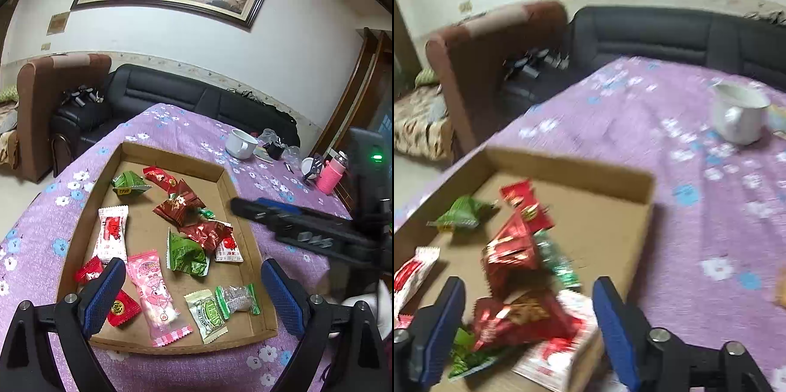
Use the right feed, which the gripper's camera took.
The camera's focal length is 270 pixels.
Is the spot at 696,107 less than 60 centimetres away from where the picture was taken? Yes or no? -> yes
